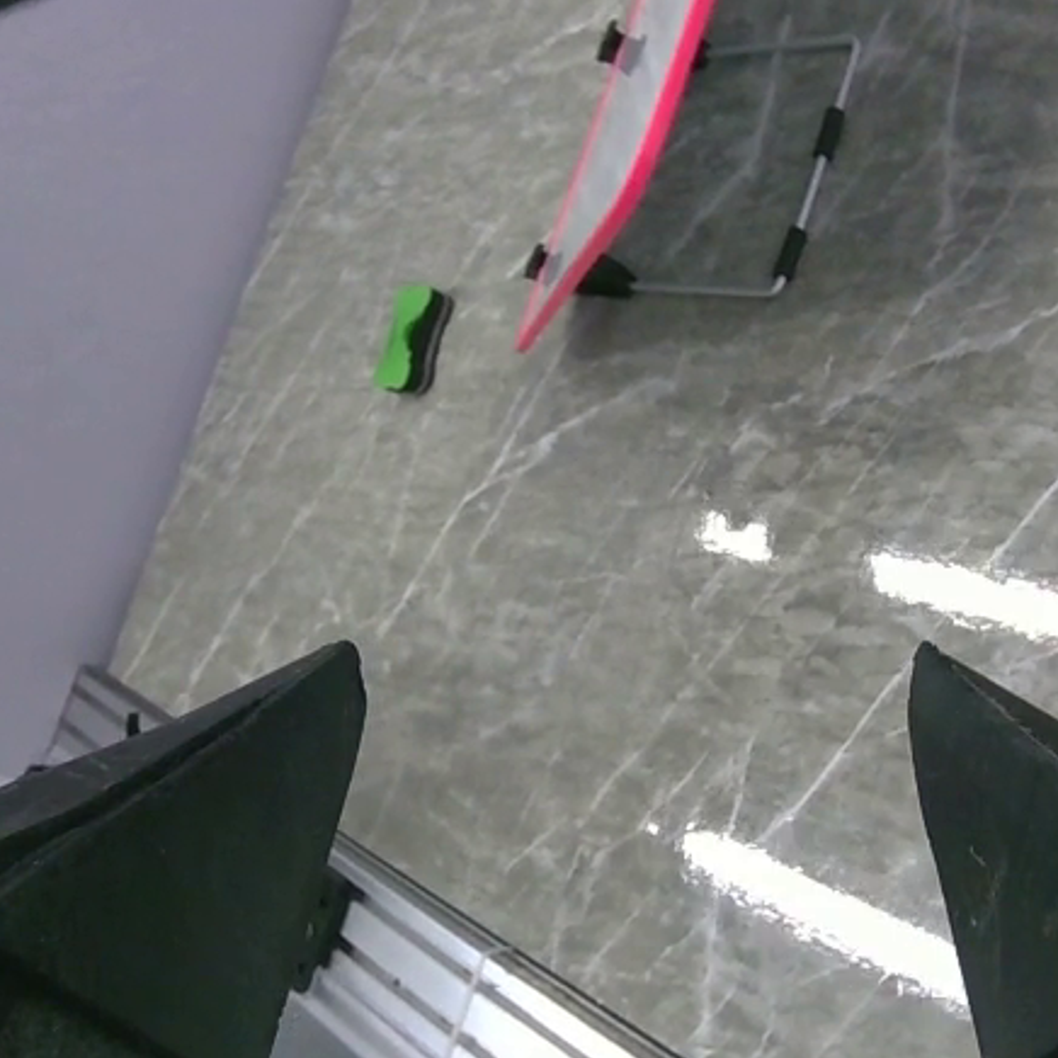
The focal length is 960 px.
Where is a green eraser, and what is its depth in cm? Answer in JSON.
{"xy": [421, 309], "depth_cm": 63.1}
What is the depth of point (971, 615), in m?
0.406
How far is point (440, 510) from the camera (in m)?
0.601
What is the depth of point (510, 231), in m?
0.628
